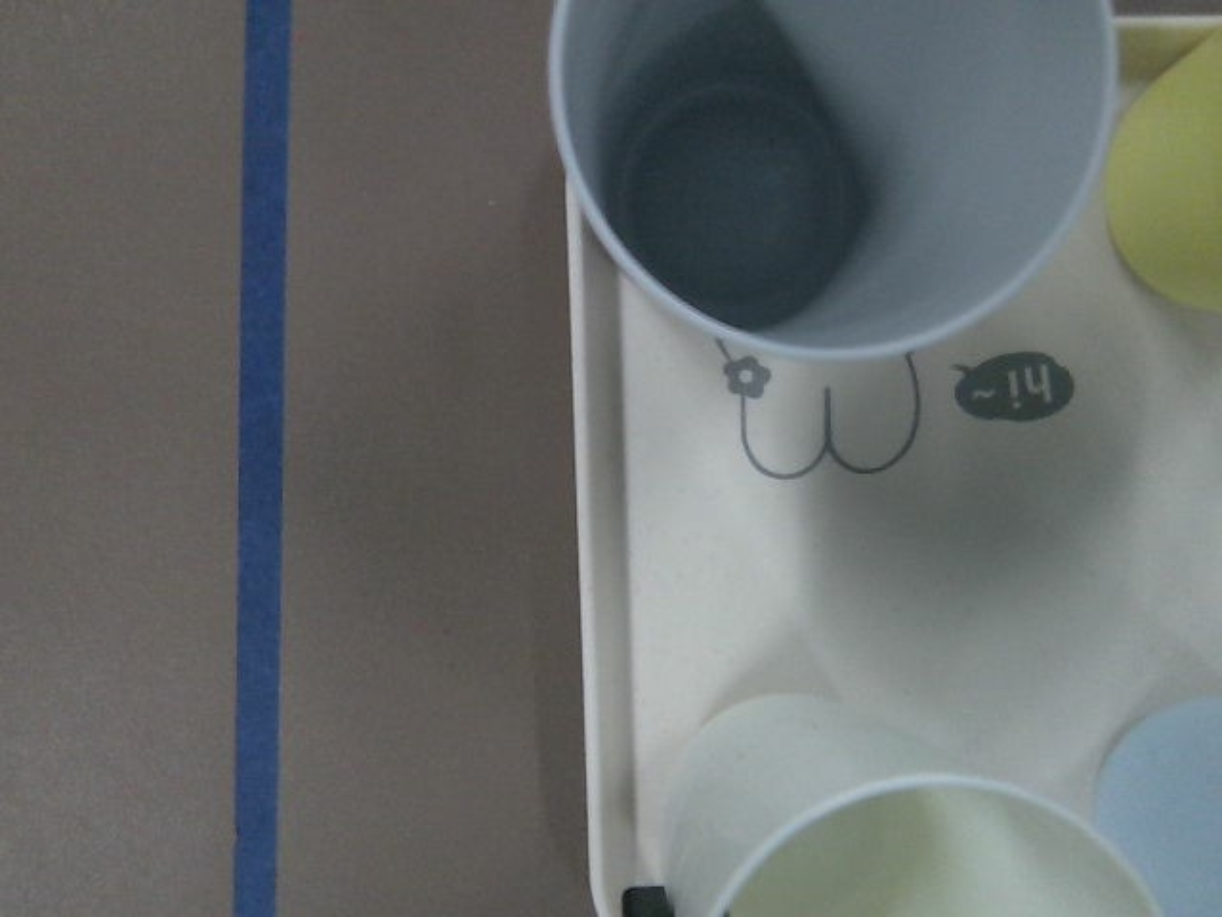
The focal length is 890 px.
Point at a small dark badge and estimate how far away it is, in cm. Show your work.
Location: (1016, 386)
Opposite edges: (957, 386), (1074, 386)
Size in the image = 1074 - 957 = 117 px
Actual size: about 2.8 cm
Distance = focal length * actual size / size in the image = 890 * 2.8 / 117 = 21.3 cm
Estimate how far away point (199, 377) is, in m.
0.201
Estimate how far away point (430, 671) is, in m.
0.208
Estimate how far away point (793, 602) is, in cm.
21.0
